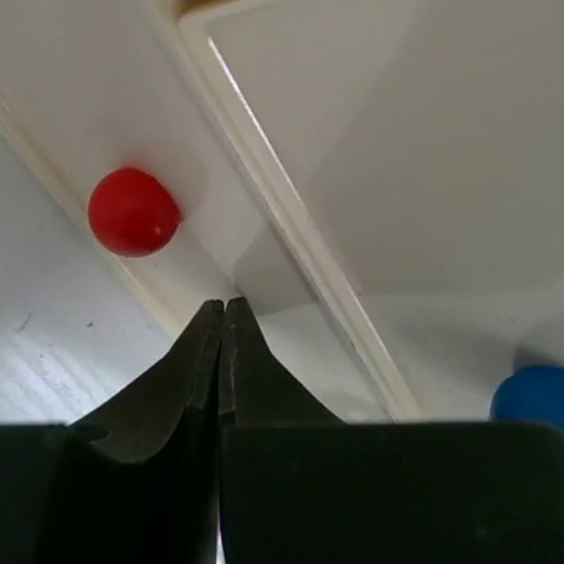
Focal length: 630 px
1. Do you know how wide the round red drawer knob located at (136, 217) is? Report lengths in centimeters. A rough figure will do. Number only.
2
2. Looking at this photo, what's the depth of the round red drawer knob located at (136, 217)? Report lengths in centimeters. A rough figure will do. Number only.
13
